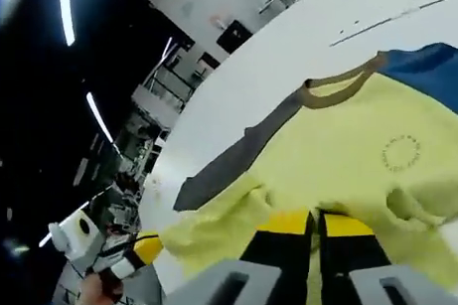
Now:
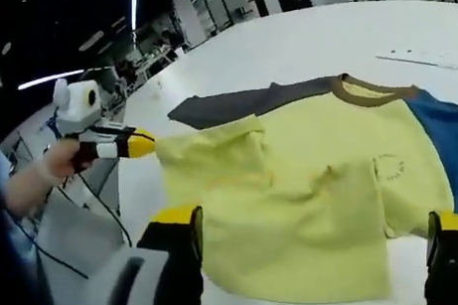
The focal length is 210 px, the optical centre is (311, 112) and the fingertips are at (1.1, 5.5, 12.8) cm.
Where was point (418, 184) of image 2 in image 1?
[444, 152]
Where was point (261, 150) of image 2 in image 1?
[267, 204]
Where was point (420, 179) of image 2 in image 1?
[443, 145]
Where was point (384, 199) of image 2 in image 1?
[414, 192]
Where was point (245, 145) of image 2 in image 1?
[249, 206]
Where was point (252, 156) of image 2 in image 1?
[260, 214]
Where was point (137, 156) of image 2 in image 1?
[152, 259]
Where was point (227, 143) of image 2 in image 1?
[229, 211]
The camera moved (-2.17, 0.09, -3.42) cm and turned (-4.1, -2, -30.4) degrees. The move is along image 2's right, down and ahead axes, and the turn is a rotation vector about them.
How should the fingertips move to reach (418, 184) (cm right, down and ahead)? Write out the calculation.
In image 1: (444, 152)
Lens distortion: too large to triangulate
Depth ≈ 16.0 cm
Right of the camera ≈ 9.5 cm
Down from the camera ≈ 6.4 cm
Offset = (right, down, depth) − fingertips = (9.5, 6.4, 16.0) − (1.1, 5.5, 12.8) = (8.4, 0.9, 3.2) cm
Would the fingertips close on that exact spot? no
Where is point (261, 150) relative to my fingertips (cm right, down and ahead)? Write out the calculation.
In image 1: (267, 204)
Lens distortion: too large to triangulate
Depth ≈ 24.8 cm
Right of the camera ≈ -6.1 cm
Down from the camera ≈ 4.7 cm
Offset = (right, down, depth) − fingertips = (-6.1, 4.7, 24.8) − (1.1, 5.5, 12.8) = (-7.2, -0.8, 12.0) cm
Would the fingertips close on that exact spot? no
